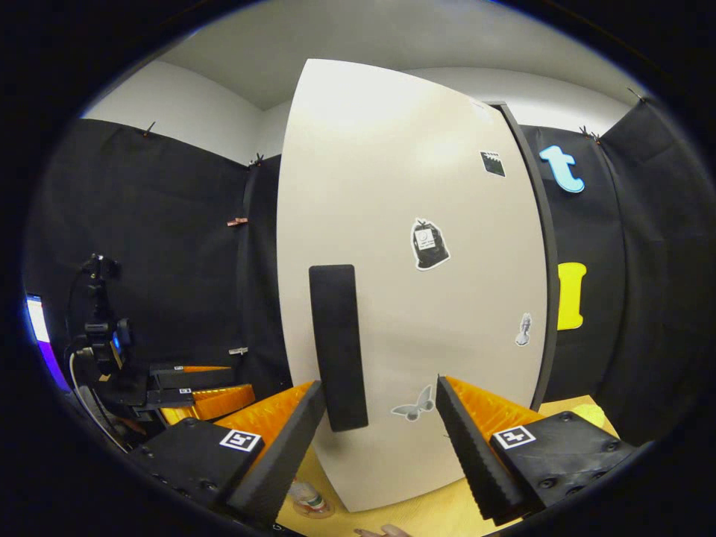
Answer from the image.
For this photo, is the surface at 207,135 or the surface at 284,103 closer to the camera?
surface at 207,135
the depth at the surface at 271,341, in millimetres? Leave out the unit.
1055
Tell me the distance from the viewpoint to the surface at 563,324. (in millimetres) Leave out the unit.
671
